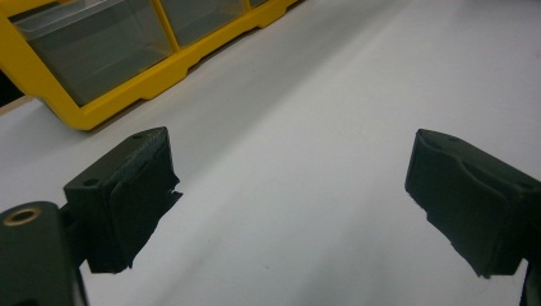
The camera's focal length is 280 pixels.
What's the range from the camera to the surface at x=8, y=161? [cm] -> around 26.0 centimetres
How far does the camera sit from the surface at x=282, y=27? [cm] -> around 38.0 centimetres
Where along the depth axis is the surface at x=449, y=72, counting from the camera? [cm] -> around 24.1 centimetres
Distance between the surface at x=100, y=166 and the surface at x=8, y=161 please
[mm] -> around 274 millimetres
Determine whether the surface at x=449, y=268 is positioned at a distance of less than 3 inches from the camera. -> no
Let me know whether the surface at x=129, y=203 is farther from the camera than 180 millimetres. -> no
